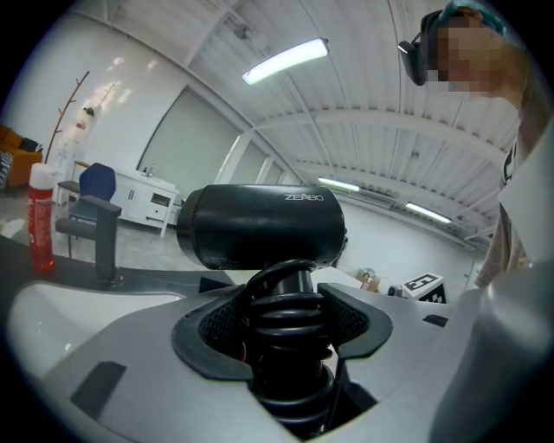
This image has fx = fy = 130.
From the surface at (400, 197), how far is the surface at (236, 109) in meters?
4.64 m
Please tell me the depth of the surface at (245, 105) as seen from the camera. [meters]
2.25 m
Farther one, the surface at (236, 109) or the surface at (296, 157)?
The surface at (296, 157)
